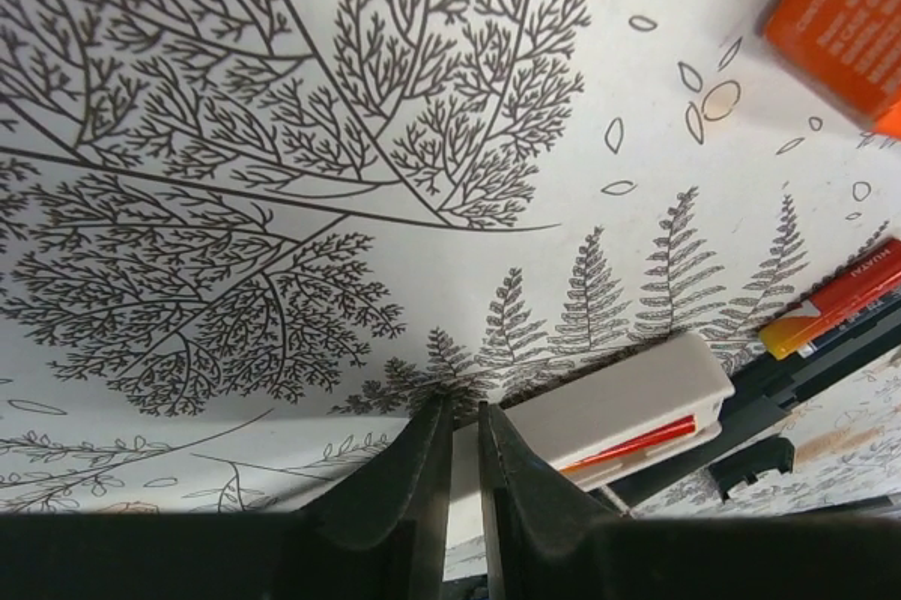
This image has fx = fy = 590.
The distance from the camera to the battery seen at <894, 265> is 15.3 centimetres.
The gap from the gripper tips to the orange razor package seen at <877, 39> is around 10.8 centimetres.
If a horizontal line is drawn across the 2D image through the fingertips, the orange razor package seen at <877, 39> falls above it.
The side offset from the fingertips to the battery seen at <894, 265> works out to 11.3 centimetres right.
